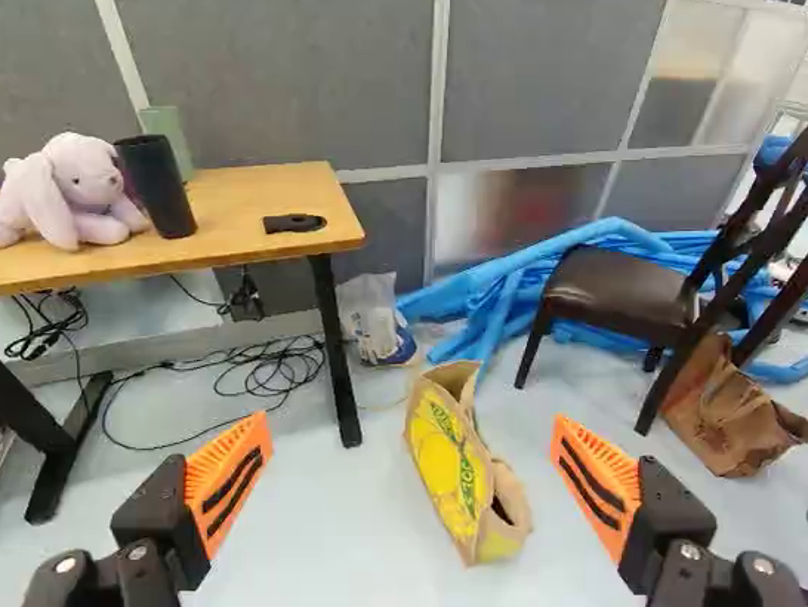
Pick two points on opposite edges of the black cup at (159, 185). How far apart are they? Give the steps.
True span ≈ 9.1 cm
Opposite edges: (132, 194), (181, 179)
Span in the image = √((181 - 132)² + (194 - 179)²) = 51 px
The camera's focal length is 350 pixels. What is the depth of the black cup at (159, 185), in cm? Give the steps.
Depth = focal length × true span / span in the image = 350 × 9.1 / 51 = 62.5 cm
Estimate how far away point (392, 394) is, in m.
1.338
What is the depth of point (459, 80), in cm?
113.2
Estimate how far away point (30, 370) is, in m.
1.301
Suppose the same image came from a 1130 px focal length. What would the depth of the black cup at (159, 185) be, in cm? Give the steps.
Depth = focal length × true span / span in the image = 1130 × 9.1 / 51 = 201.6 cm
